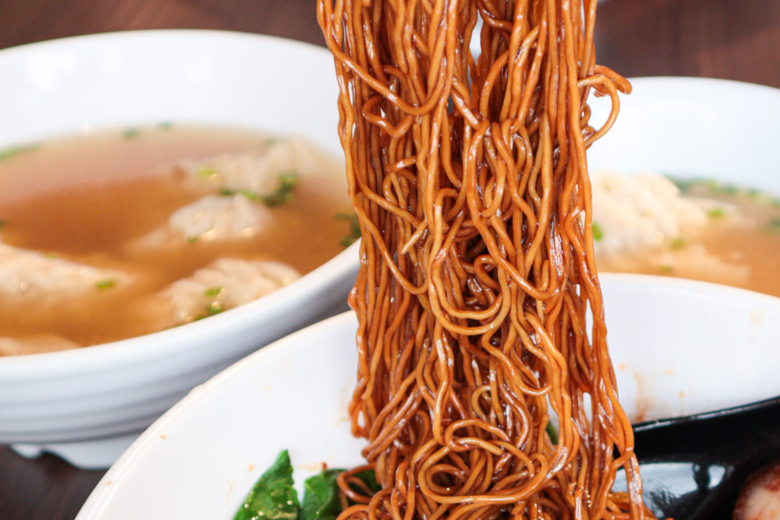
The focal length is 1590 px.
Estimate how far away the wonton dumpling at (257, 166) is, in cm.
51.7
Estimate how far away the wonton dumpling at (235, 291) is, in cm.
45.9
